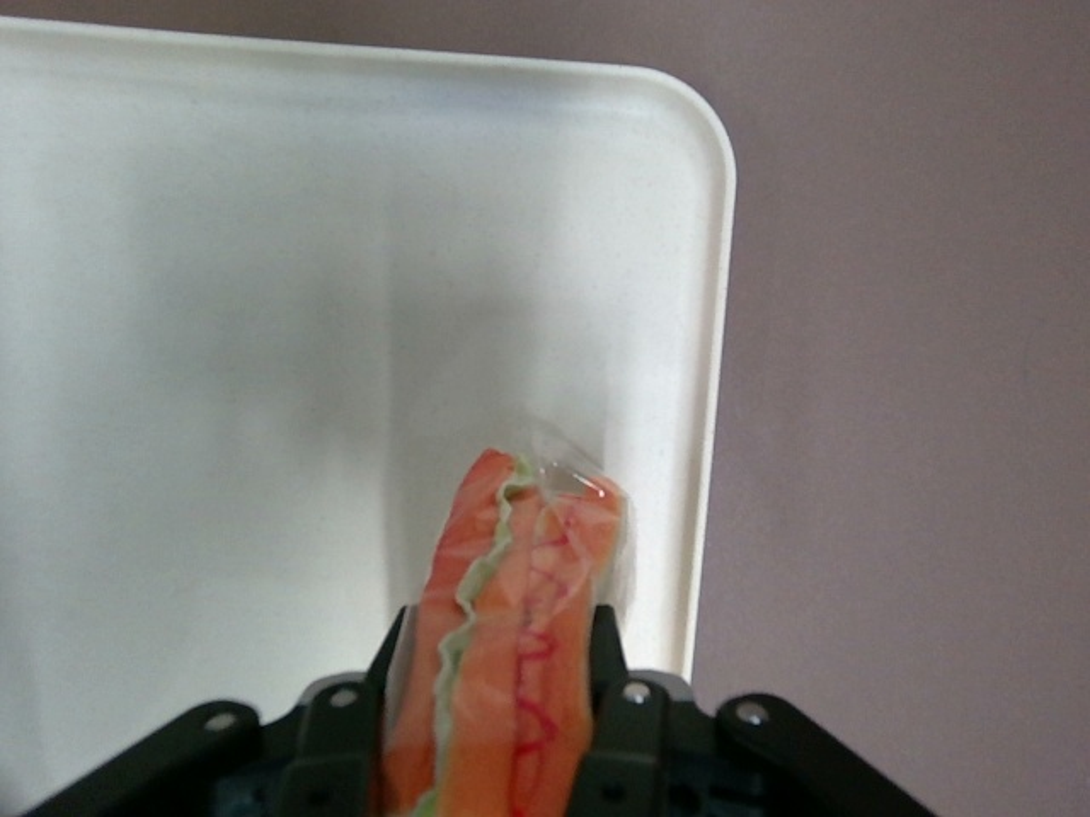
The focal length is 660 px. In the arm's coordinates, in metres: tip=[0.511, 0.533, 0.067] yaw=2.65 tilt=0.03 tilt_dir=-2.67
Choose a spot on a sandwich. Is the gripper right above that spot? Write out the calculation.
Sandwich: pixel (513, 630)
Spot straight below the gripper: (511, 634)
Error right in the image: about 0.001 m
Error up in the image: about 0.009 m
Image right, in the arm's axes = (cos(yaw), sin(yaw)) = (cos(2.65), sin(2.65)) = (-0.882, 0.472)
Image up, in the arm's axes = (-sin(yaw), cos(yaw)) = (-0.472, -0.882)
Move = error right * image right + error up * image up = 0.001 * (-0.882, 0.472) + 0.009 * (-0.472, -0.882) = (-0.005, -0.007) m
Goal = tip + move = (0.511, 0.533) + (-0.005, -0.007) = (0.506, 0.526) m
Distance to move = sqrt((-0.005)^2 + (-0.007)^2) = 0.009 m
Lined up (within 0.02 m)? 0.009 < 0.02, so yes
